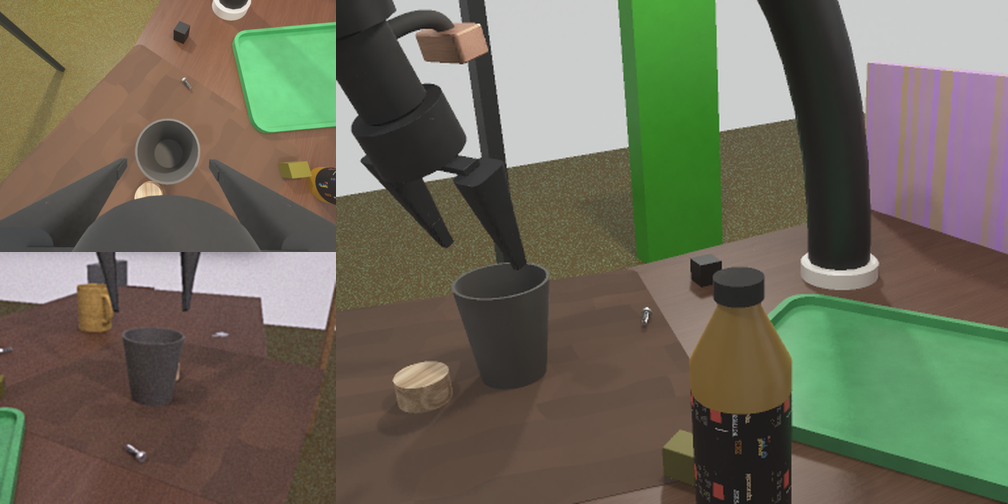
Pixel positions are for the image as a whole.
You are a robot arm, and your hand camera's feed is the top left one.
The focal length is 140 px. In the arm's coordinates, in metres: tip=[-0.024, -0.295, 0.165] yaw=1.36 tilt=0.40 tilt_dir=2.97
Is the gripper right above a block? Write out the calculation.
Block: pixel (295, 169)
Where the gripper would land: (169, 161)
Error right in the picture ≈ 0.221 m
Error up in the picture ≈ -0.010 m
Picture right, in the arm's axes = (cos(yaw), sin(yaw)) = (cos(1.36), sin(1.36)) = (0.209, 0.978)
Picture up, in the arm's axes = (-sin(yaw), cos(yaw)) = (-0.978, 0.209)
Move = error right × picture right + error up × picture up = 0.221 × (0.209, 0.978) + (-0.010) × (-0.978, 0.209) = (0.056, 0.214) m
New position = tip + move = (-0.024, -0.295) + (0.056, 0.214) = (0.032, -0.081) m
Length of the move = √(0.056² + 0.214²) = 0.221 m
Lined up (within 0.02 m)? 0.221 ≥ 0.02, so no
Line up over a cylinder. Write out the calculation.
Cylinder: pixel (148, 190)
Where the gripper would land: (169, 161)
Error right in the picture ≈ -0.033 m
Error up in the picture ≈ -0.048 m
Picture right, in the arm's axes = (cos(yaw), sin(yaw)) = (cos(1.36), sin(1.36)) = (0.209, 0.978)
Picture up, in the arm's axes = (-sin(yaw), cos(yaw)) = (-0.978, 0.209)
Move = error right × picture right + error up × picture up = -0.033 × (0.209, 0.978) + (-0.048) × (-0.978, 0.209) = (0.040, -0.042) m
New position = tip + move = (-0.024, -0.295) + (0.040, -0.042) = (0.016, -0.337) m
Length of the move = √(0.040² + (-0.042)²) = 0.058 m
Already lined up (within 0.02 m)? 0.058 ≥ 0.02, so no
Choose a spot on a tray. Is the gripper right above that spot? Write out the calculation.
Tray: pixel (288, 76)
Where the gripper would land: (169, 161)
Error right in the picture ≈ 0.262 m
Error up in the picture ≈ 0.185 m
Picture right, in the arm's axes = (cos(yaw), sin(yaw)) = (cos(1.36), sin(1.36)) = (0.209, 0.978)
Picture up, in the arm's axes = (-sin(yaw), cos(yaw)) = (-0.978, 0.209)
Move = error right × picture right + error up × picture up = 0.262 × (0.209, 0.978) + 0.185 × (-0.978, 0.209) = (-0.126, 0.295) m
New position = tip + move = (-0.024, -0.295) + (-0.126, 0.295) = (-0.150, 0.000) m
Length of the move = √((-0.126)² + 0.295²) = 0.321 m
Lined up (within 0.02 m)? 0.321 ≥ 0.02, so no
